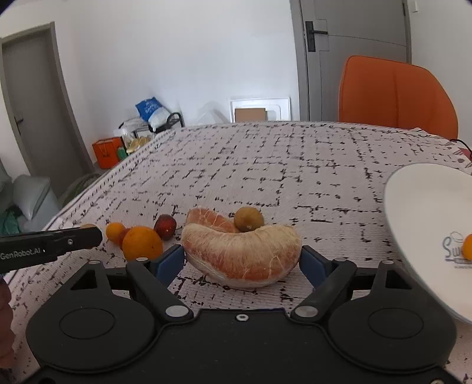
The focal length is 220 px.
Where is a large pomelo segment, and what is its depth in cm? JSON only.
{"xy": [242, 252], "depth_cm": 11.9}
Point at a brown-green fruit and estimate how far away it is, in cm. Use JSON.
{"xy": [248, 219], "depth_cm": 19.1}
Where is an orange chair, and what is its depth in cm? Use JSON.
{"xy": [395, 94], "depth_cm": 53.9}
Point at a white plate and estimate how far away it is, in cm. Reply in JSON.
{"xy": [422, 213], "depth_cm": 17.0}
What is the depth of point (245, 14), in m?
1.188
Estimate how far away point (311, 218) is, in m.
0.206
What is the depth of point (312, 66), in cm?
130.1
